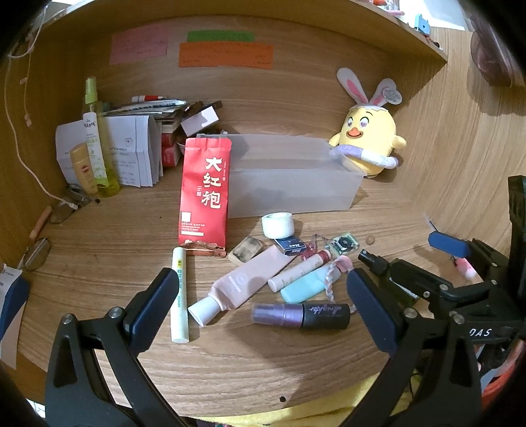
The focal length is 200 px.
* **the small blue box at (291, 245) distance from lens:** 0.223 m.
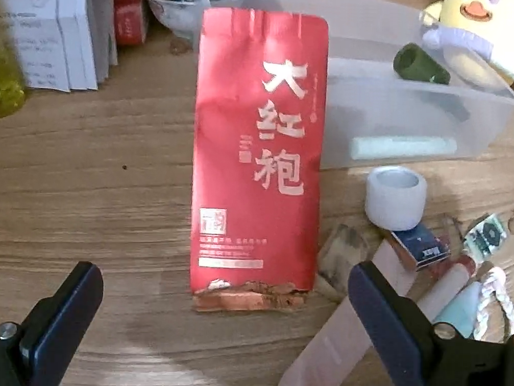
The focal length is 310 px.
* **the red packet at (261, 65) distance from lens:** 0.120 m.
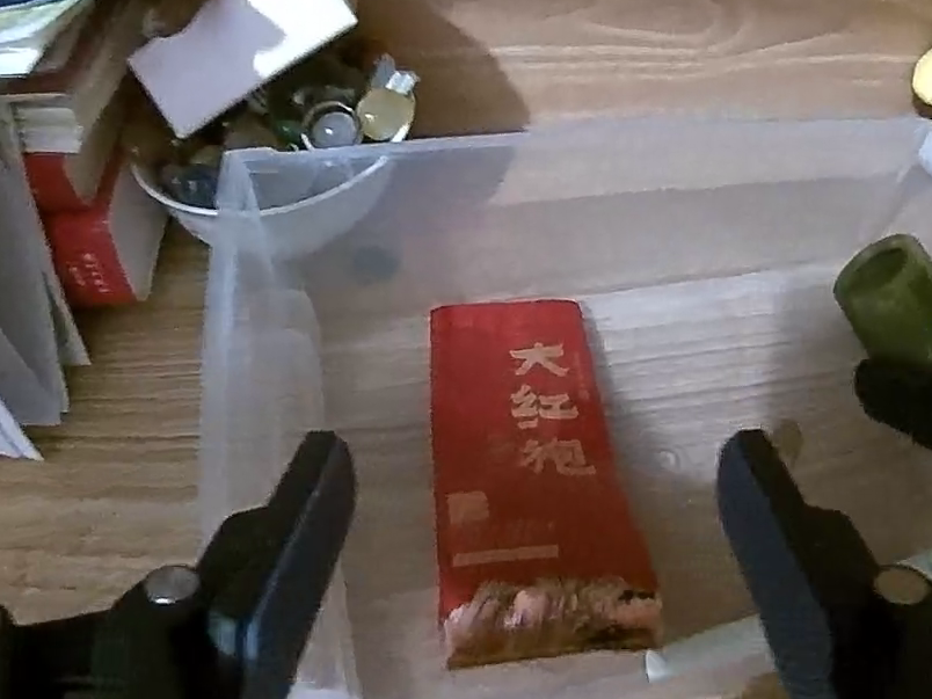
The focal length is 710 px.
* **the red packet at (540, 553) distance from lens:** 0.167 m.
